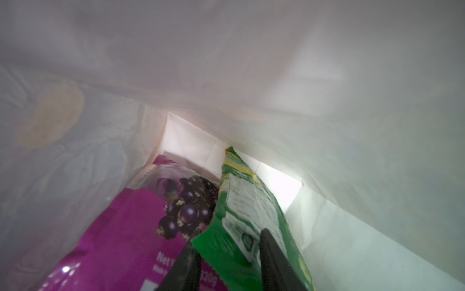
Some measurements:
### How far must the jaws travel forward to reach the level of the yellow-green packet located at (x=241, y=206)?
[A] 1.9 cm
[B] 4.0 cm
[A] 1.9 cm

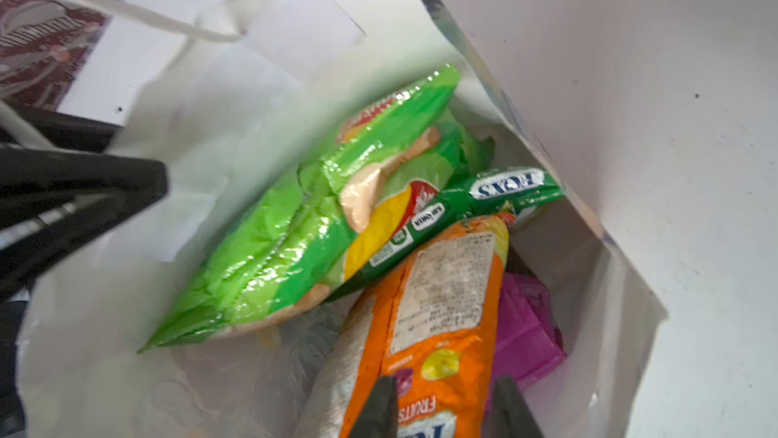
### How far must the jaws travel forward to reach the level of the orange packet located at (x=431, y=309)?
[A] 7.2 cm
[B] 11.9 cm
[A] 7.2 cm

